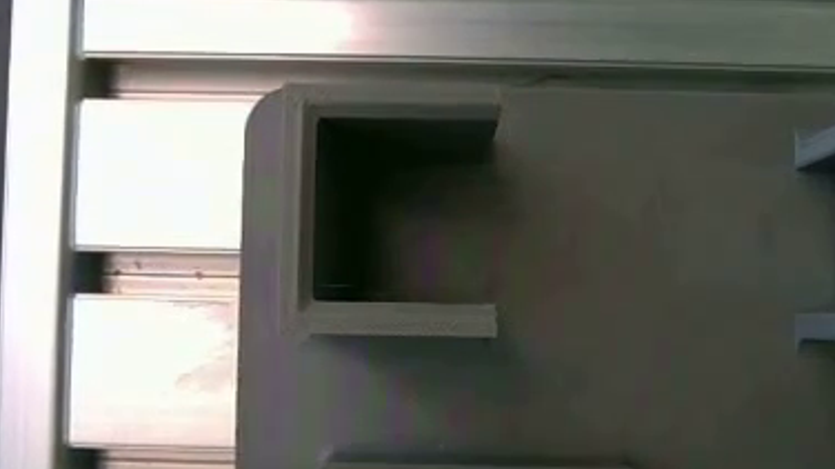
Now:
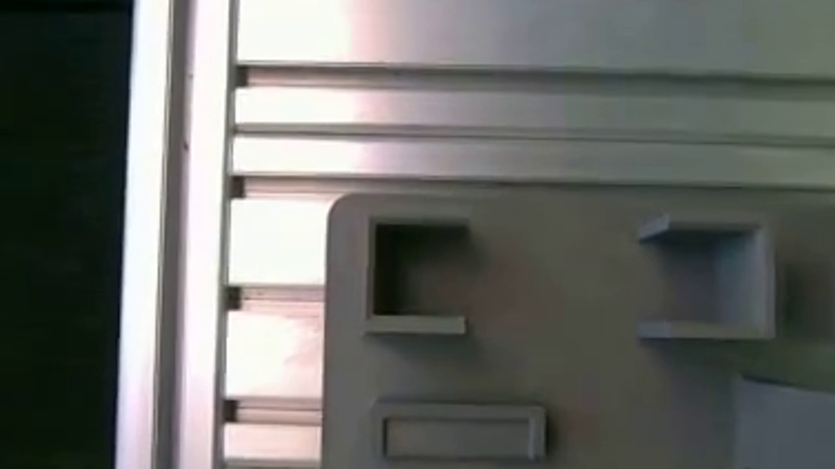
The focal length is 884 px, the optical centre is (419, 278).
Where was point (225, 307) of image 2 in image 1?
[71, 286]
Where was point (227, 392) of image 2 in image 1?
[73, 431]
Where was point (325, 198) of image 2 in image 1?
[242, 97]
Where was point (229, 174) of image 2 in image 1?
[79, 56]
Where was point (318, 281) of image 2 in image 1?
[232, 241]
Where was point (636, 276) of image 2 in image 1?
[794, 232]
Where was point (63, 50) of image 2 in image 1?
hidden
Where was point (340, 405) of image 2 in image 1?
[268, 462]
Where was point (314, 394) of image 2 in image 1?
[222, 439]
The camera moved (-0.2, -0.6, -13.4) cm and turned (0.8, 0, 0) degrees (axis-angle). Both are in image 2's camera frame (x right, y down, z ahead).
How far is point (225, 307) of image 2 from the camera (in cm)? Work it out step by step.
Match in image 1: (71, 286)
Lens distortion: small
Without the rotation = (71, 286) rotated by (-0.8, 0, 0) degrees = (71, 298)
Disparity in x = 71 - 225 = -154 px
Pixels from centre = 71 - 419 = -348 px
Depth = (focal length × move right - pixels from centre × move ahead) / disparity = (884 × (-0.2) - (-348) × (-13.4)) / (-154) = (-176.8 - 4663.2) / (-154) = -4840 / (-154) = 31.4 cm
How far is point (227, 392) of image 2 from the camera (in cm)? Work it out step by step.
Match in image 1: (73, 431)
Lens distortion: small
Without the rotation = (73, 431) rotated by (-0.8, 0, 0) degrees = (72, 444)
Disparity in x = 72 - 227 = -155 px
Pixels from centre = 72 - 419 = -347 px
Depth = (focal length × move right - pixels from centre × move ahead) / disparity = (884 × (-0.2) - (-347) × (-13.4)) / (-155) = (-176.8 - 4649.8) / (-155) = -4826.6 / (-155) = 31.1 cm
